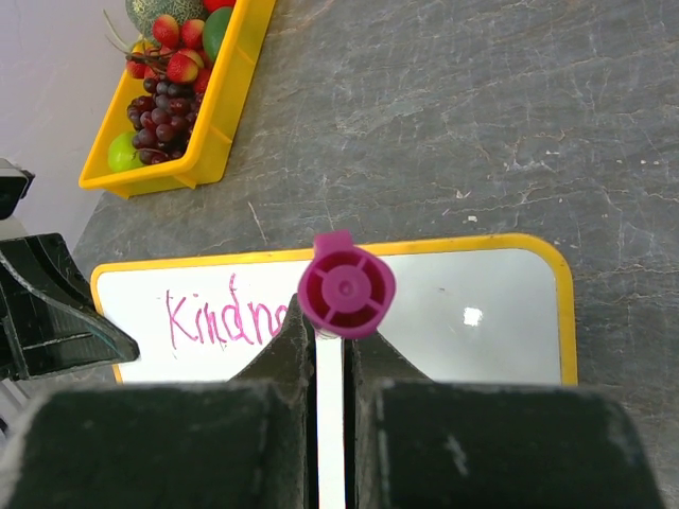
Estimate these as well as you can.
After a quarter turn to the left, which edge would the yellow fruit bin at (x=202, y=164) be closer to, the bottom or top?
Bottom
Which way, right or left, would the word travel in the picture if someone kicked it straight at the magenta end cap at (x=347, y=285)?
Right
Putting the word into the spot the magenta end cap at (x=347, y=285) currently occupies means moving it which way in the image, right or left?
Right
